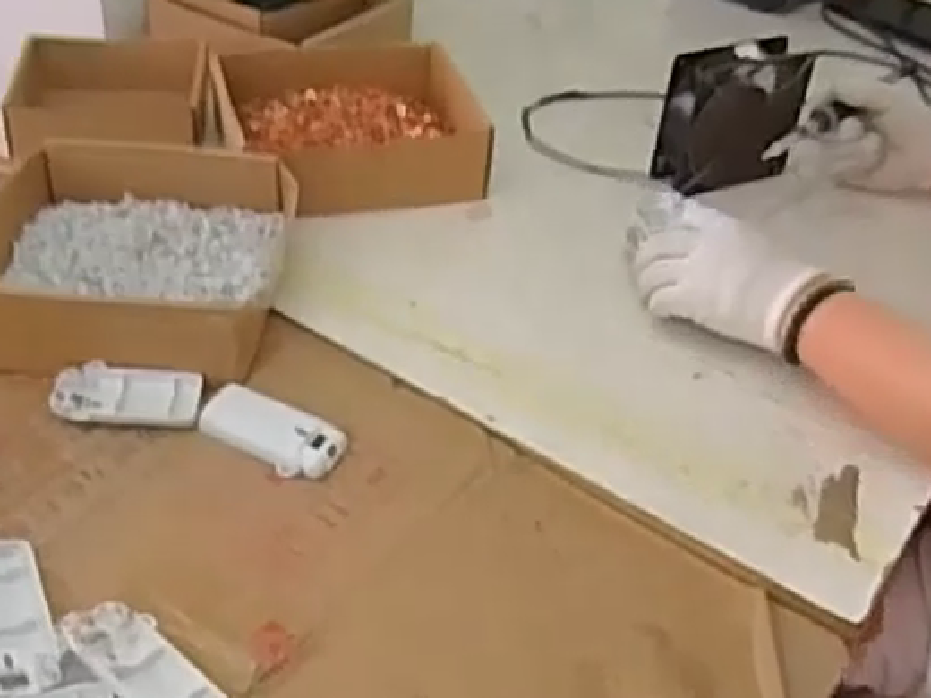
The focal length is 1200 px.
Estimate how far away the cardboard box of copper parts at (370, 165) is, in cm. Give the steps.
Opposite edges: (224, 138), (490, 120)
Physical size ≈ 23.1 cm
Apparent size = √((490 − 224)² + (138 − 120)²) = 267 px
Depth = focal length × physical size ÷ apparent size = 1200 × 23.1 ÷ 267 = 103.8 cm
